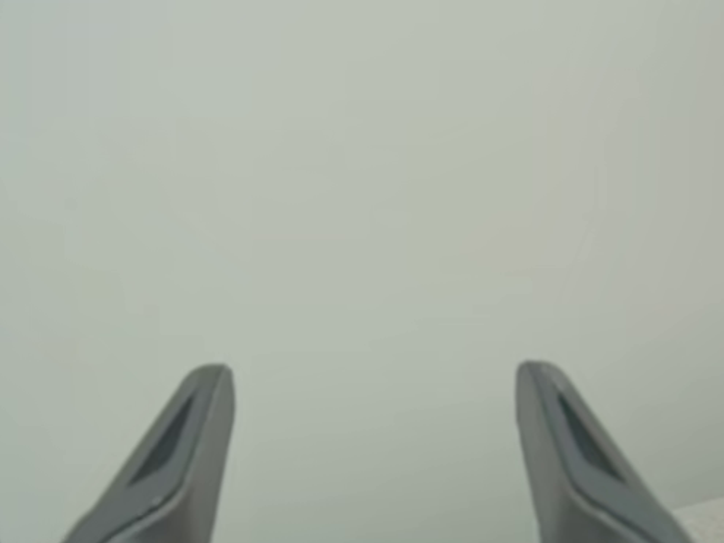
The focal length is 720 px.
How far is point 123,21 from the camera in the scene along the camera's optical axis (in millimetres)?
555

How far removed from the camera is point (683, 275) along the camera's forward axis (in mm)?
653

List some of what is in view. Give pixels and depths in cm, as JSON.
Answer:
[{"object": "pale wall panel", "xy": [435, 128], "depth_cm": 59.9}]

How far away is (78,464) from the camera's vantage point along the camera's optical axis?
2.067ft

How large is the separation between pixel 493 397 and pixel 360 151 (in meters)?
0.255

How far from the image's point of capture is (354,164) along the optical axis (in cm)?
59.8

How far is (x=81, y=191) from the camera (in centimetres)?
57.8

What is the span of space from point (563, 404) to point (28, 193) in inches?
22.42

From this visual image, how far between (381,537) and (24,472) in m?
0.341

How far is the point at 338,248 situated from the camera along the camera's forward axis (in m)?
0.611

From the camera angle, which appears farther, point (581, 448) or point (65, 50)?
point (65, 50)

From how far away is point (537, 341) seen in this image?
0.649m

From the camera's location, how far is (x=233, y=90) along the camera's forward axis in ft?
1.886

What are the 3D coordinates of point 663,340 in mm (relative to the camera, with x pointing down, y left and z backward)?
(64, -279, -665)

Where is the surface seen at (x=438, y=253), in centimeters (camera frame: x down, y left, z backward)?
(-1.5, -6.5, -62.2)

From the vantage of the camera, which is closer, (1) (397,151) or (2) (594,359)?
(1) (397,151)

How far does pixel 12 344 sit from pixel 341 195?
1.018 ft

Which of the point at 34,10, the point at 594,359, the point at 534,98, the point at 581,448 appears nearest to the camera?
the point at 581,448
